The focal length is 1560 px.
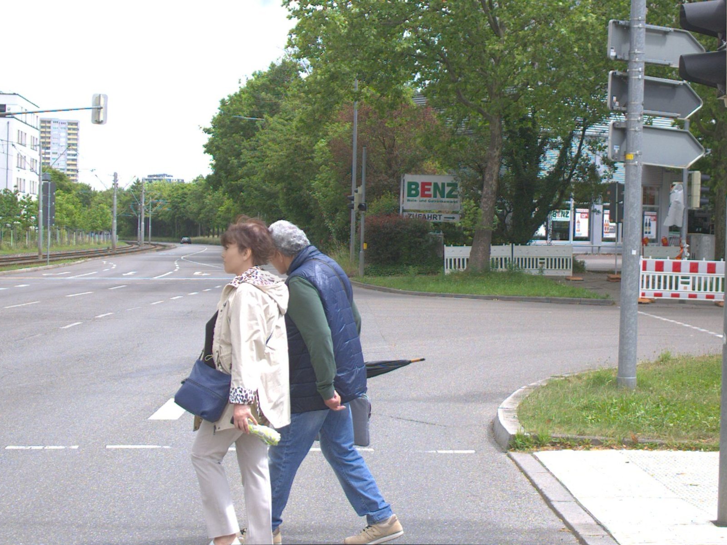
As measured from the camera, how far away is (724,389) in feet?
49.4

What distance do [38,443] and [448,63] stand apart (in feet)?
148

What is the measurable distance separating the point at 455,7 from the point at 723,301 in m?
14.8

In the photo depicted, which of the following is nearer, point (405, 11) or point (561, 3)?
point (561, 3)

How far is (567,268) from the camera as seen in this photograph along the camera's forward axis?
48.5 metres

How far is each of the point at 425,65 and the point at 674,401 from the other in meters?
34.1

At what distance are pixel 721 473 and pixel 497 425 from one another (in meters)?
2.89

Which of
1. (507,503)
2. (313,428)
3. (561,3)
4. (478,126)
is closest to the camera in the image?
(313,428)

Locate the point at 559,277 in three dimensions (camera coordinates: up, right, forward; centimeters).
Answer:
(-13, 567, 4512)

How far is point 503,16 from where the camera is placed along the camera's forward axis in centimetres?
4662

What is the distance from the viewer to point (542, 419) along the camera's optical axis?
11947 millimetres

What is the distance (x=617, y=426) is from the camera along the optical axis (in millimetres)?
11693

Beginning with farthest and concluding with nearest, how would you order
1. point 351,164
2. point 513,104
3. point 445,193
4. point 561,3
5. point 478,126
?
point 351,164 → point 445,193 → point 478,126 → point 513,104 → point 561,3

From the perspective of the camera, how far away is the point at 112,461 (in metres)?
10.5

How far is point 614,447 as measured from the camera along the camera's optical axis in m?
11.0

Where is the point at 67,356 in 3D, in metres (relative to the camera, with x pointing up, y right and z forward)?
(-1.01, -3.57, 18.77)

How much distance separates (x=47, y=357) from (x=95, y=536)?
1088 cm

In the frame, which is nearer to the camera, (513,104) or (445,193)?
(513,104)

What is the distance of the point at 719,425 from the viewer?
12082 millimetres

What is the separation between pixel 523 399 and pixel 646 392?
1249mm

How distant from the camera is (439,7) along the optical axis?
46.4 meters

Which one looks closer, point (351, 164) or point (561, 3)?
point (561, 3)

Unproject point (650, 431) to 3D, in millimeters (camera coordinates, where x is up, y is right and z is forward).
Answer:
(-1166, 2118, 11523)
